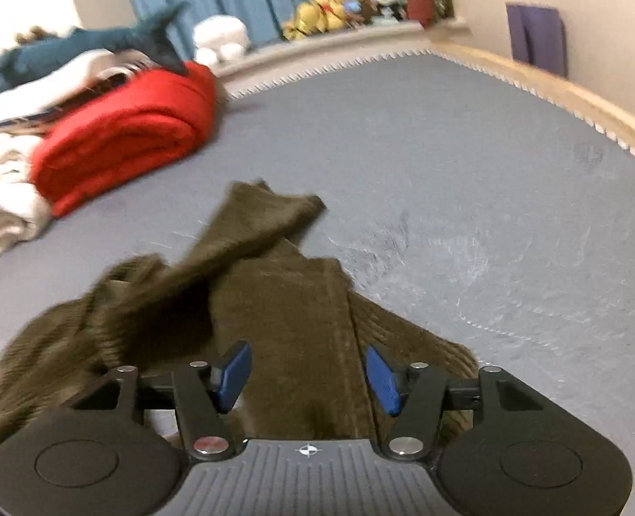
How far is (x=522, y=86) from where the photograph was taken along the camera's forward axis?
0.640m

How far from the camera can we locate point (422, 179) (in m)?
0.429

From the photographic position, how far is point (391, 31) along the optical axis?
42.53 inches

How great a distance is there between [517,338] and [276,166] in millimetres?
481

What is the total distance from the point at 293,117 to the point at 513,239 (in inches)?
24.86

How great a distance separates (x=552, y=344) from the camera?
21.1cm

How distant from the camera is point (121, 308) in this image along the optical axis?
23.3 centimetres

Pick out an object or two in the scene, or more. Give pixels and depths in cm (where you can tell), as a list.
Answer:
- plush shark (91, 42): 69.6 cm
- folded red blanket (122, 135): 70.4 cm
- pants (278, 302)

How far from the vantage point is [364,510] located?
0.132 feet

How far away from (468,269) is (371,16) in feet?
4.553

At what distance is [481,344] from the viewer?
9.26 inches

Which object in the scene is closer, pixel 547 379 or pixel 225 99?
pixel 547 379

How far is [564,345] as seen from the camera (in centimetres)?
20.7

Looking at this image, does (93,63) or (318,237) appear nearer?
(318,237)

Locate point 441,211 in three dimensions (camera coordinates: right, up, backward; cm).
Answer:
(14.4, 5.5, -36.7)

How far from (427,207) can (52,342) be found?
535 millimetres

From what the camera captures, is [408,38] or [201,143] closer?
[201,143]

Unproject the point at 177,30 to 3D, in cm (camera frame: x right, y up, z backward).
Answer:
(-77.3, 129.6, -142.3)
